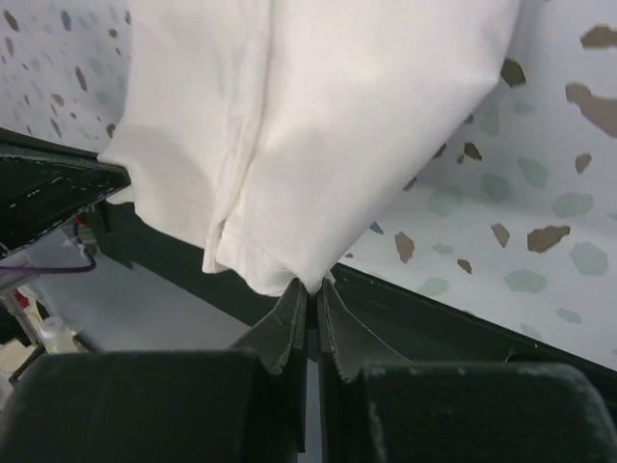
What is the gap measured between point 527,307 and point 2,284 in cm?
83.5

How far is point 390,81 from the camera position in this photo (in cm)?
16.5

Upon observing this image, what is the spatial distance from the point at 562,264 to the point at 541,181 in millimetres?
44

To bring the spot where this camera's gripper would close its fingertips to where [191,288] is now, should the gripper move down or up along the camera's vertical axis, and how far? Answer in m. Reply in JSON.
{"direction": "down", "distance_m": 0.036}

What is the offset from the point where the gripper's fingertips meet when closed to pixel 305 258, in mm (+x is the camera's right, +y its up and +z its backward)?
(-3, 9, -6)

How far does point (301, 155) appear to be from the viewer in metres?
0.187

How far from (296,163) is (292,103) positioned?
0.106ft

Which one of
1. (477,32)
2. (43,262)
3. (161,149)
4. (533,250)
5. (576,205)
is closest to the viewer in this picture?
(477,32)

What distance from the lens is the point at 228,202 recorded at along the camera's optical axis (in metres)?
0.212

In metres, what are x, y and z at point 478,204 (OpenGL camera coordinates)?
(0.081, 0.017, -0.189)

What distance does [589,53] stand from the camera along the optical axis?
0.453ft

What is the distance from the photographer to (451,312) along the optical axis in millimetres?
231

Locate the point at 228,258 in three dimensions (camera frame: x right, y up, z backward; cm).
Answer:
(-4.8, -1.2, -20.8)

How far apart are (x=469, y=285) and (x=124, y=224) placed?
1.162 ft

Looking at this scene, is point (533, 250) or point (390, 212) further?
point (390, 212)

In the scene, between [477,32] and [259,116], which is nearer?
[477,32]

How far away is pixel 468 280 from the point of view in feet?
0.704

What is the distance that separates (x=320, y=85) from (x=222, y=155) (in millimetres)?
76

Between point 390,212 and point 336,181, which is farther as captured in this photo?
point 390,212

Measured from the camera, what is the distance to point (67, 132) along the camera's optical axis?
393mm

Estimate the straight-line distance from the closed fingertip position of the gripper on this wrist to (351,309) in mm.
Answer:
135

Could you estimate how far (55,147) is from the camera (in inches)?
8.66

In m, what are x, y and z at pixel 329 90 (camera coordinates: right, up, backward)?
(0.006, 0.071, -0.182)

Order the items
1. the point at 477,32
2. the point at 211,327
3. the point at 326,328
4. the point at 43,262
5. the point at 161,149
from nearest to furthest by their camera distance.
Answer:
the point at 326,328, the point at 477,32, the point at 161,149, the point at 211,327, the point at 43,262

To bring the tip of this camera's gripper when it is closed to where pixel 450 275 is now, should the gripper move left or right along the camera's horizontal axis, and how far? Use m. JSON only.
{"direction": "right", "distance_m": 0.079}

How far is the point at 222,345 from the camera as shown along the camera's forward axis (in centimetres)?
42.3

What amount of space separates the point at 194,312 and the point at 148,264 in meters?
0.074
